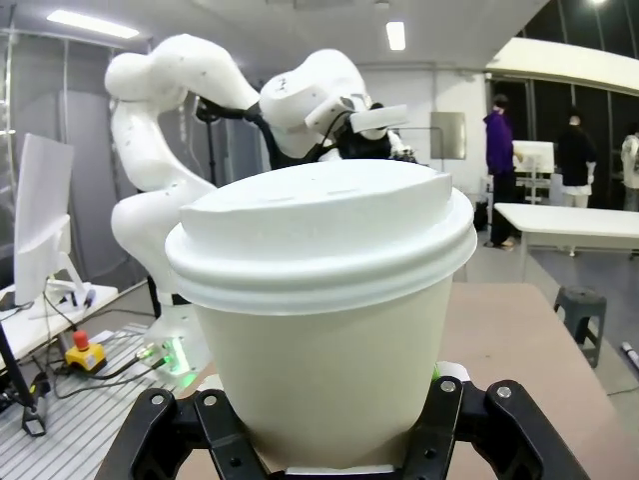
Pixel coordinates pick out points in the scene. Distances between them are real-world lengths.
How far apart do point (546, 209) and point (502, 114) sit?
2527 mm

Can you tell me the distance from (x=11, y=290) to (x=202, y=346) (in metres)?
0.834

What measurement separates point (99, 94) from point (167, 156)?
2.983 meters

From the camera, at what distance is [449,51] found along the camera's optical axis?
449.5 centimetres

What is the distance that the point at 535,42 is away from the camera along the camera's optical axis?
4794 mm

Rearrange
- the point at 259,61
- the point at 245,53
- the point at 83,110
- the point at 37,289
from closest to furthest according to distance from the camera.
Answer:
1. the point at 37,289
2. the point at 83,110
3. the point at 245,53
4. the point at 259,61

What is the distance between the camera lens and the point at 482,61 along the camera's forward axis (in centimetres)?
484.3

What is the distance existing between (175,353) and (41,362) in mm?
436

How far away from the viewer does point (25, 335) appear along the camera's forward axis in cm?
67.9

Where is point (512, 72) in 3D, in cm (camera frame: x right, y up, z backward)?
(333.0, 304.5, -514.3)

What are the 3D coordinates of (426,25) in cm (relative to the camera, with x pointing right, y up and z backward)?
(122.6, 255.7, -349.5)

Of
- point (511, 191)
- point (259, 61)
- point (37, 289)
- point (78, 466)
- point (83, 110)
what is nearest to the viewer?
point (78, 466)

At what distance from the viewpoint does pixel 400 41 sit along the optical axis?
4039mm

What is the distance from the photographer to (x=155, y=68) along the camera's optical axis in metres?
0.653

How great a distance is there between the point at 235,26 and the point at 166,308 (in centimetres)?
358.7

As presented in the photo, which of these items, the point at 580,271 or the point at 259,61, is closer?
the point at 580,271

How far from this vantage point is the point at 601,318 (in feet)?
5.074

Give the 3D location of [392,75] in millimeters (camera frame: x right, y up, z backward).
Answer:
(1270, 3013, -5754)

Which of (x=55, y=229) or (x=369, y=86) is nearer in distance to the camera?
(x=55, y=229)

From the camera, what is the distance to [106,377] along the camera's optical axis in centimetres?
67.0

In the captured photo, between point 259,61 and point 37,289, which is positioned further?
point 259,61

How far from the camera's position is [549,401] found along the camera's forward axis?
379 millimetres

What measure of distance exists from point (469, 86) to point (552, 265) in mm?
3741
